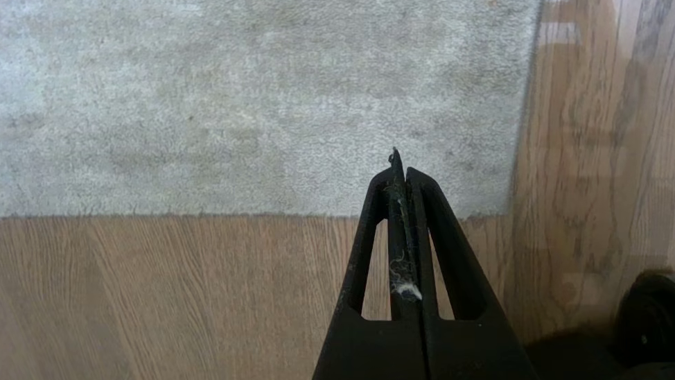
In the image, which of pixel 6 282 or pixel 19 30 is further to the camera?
pixel 6 282

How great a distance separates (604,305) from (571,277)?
0.06 meters

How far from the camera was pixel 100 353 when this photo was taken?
627 mm

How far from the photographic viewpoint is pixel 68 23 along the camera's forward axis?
0.44 m

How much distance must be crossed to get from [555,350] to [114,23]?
601 millimetres

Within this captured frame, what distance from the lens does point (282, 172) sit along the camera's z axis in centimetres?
48.0

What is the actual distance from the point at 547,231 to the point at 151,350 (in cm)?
53.2

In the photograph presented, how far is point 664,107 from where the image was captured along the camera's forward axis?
1.426 ft

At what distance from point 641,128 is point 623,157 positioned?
0.03 m

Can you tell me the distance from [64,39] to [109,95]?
62 mm

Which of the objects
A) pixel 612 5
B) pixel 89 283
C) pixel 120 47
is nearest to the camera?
pixel 612 5

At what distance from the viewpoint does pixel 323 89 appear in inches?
17.50

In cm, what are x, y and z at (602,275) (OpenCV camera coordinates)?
(31.8, 10.3, 51.4)

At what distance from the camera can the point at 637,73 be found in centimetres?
42.5

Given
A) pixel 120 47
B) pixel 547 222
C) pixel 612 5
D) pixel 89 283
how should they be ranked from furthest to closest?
pixel 89 283, pixel 547 222, pixel 120 47, pixel 612 5

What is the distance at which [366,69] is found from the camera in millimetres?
433

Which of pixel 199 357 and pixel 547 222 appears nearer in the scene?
pixel 547 222

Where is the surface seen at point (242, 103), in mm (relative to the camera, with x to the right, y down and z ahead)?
(-94, -86, 457)

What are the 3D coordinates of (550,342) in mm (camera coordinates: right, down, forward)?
(272, 195, 548)

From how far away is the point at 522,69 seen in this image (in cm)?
42.0

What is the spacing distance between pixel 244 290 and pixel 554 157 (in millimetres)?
392

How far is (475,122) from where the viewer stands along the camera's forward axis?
0.44 metres
